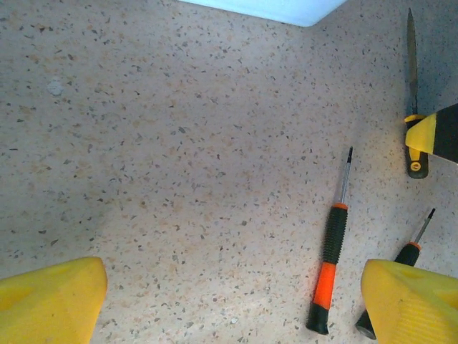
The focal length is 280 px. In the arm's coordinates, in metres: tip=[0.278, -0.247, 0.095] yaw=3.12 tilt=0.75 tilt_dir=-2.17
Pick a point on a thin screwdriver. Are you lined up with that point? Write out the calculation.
Thin screwdriver: at (317, 322)
Going straight down, the gripper lands at: (170, 245)
Offset right in the image ≈ 0.104 m
Offset up in the image ≈ -0.057 m
Image right, in the arm's axes = (cos(yaw), sin(yaw)) = (cos(3.12), sin(3.12)) = (-1.000, 0.022)
Image up, in the arm's axes = (-sin(yaw), cos(yaw)) = (-0.022, -1.000)
Move = offset right × image right + offset up × image up = 0.104 × (-1.000, 0.022) + (-0.057) × (-0.022, -1.000) = (-0.103, 0.059) m
Goal = tip + move = (0.278, -0.247) + (-0.103, 0.059) = (0.175, -0.188) m
Length of the move = √((-0.103)² + 0.059²) = 0.119 m
Lined up (within 0.02 m)? 0.119 ≥ 0.02, so no
